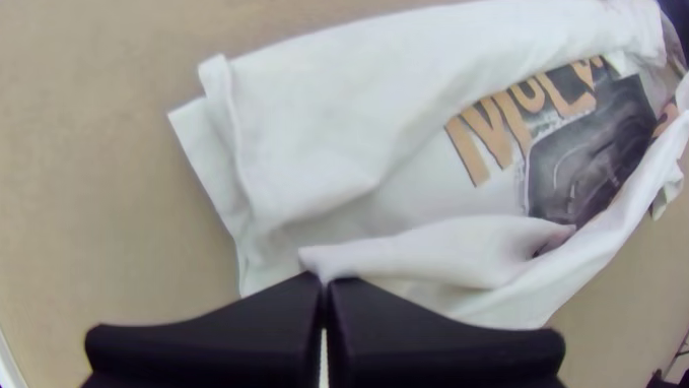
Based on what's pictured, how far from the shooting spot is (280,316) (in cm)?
6.3

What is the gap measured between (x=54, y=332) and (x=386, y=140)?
0.827ft

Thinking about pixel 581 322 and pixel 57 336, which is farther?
pixel 581 322

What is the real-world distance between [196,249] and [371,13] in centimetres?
20.9

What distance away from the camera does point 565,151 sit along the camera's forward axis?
27.2 cm

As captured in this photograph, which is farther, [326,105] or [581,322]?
[581,322]

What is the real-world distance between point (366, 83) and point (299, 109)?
0.145 ft

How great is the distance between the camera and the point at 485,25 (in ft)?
0.769

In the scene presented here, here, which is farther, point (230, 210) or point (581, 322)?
point (581, 322)

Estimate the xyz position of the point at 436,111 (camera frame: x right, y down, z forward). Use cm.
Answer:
(5.9, -5.2, 21.3)

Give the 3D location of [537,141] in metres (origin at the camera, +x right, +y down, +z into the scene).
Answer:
(0.166, -0.044, 0.266)

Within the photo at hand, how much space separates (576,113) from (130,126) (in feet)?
1.233

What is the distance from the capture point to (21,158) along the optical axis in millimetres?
167

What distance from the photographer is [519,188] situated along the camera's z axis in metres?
0.254

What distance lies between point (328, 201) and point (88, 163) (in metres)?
0.158

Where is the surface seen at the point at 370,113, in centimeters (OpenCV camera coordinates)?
(1.5, -4.6, 19.7)

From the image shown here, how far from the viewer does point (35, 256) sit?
0.163m

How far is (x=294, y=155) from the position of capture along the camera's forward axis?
18.0 cm

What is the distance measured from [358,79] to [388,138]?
0.132 feet

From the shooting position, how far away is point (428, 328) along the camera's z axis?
0.056 meters

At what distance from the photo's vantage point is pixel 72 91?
182 millimetres
